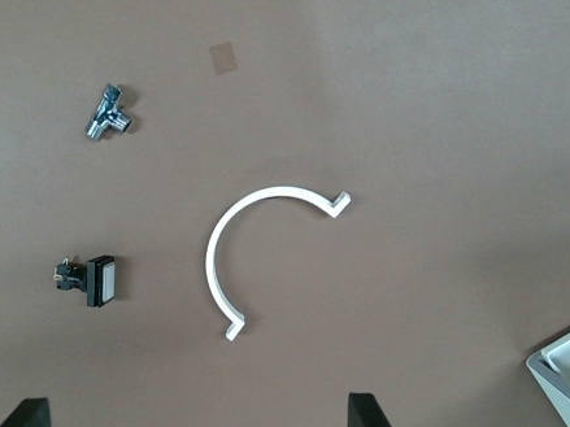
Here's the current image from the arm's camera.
Input: Side offset from my fingertips to the white curved strip at x=331, y=209? Use mm.
Output: right: 110
Input: Along the gripper's own up/down axis, how far is the white curved strip at x=331, y=209 from the gripper's pointing line? Use mm.
Output: up: 38
Input: Along the direction of approach, how far does the white curved strip at x=331, y=209 lie ahead of the tips? Use mm. Just the number.
Output: 356
